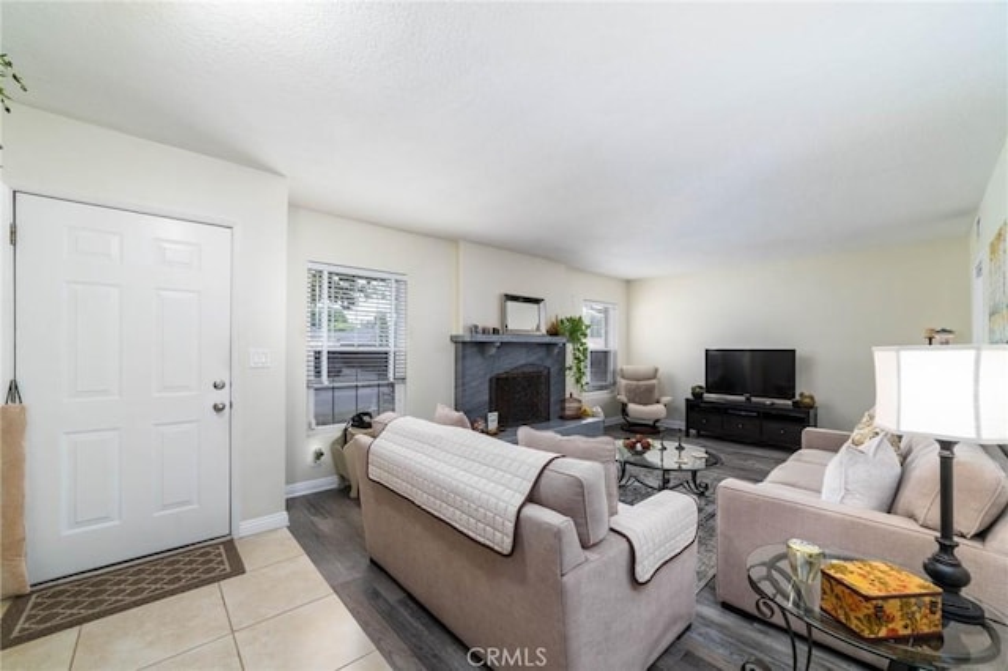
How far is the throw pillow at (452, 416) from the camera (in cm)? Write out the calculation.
Opposite edges: (433, 416), (471, 424)
Physical span: about 24.2 cm
Span in the image = sqrt((471 - 433)^2 + (424 - 416)^2) = 39 px
Focal length: about 400 px
Distance = focal length * physical span / span in the image = 400 * 24.2 / 39 = 248.2 cm
